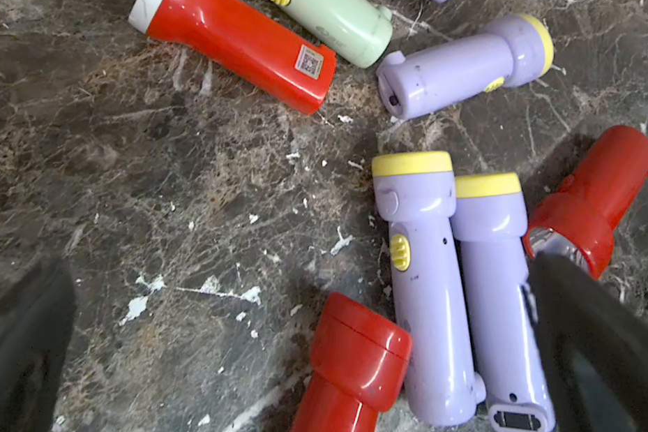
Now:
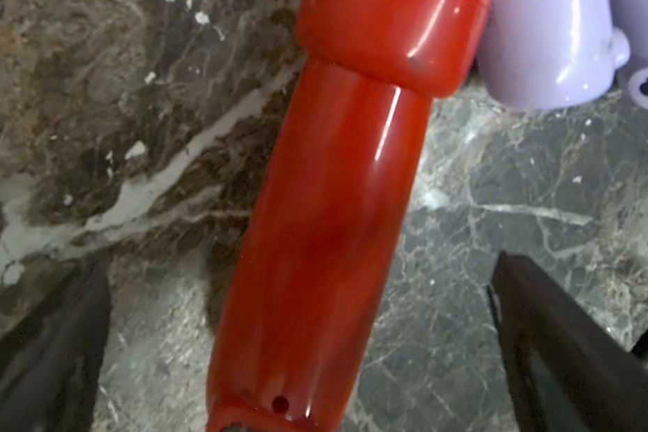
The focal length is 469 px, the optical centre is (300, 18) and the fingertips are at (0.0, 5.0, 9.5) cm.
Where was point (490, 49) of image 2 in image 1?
[410, 381]
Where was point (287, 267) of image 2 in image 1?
out of view
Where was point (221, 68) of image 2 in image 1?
[259, 369]
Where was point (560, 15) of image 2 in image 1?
[444, 368]
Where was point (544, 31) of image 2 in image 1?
[437, 376]
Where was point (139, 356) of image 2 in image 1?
out of view
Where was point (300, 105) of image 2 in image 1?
[308, 405]
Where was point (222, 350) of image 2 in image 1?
out of view
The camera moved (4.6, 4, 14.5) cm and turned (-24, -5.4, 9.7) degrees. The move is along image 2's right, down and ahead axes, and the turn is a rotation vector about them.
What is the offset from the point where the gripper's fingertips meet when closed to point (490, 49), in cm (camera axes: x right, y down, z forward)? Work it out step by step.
In image 1: (410, 381)
Lens distortion: small, but non-square pixels can throw off triangulation
Depth by eye: about 12.9 cm
Right of the camera = (x - centre x) * depth / focal length = (490 - 300) * 12.9 / 469 = 5.2 cm
Down from the camera = (y - centre y) * depth / focal length = (49 - 18) * 12.9 / 469 = 0.9 cm
From the fingertips = (right, down, depth) - fingertips = (5.2, 0.9, 12.9) - (0.0, 5.0, 9.5) = (5.2, -4.1, 3.4) cm
Between the fingers? no
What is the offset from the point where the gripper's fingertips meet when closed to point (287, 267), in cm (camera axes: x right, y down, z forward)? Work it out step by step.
In image 1: out of view, so can't triangulate
Depth by eye: about 10.2 cm
Right of the camera: about -0.3 cm
Down from the camera: about 5.1 cm
From the fingertips = (right, down, depth) - fingertips = (-0.3, 5.1, 10.2) - (0.0, 5.0, 9.5) = (-0.3, 0.1, 0.7) cm
Between the fingers? maybe
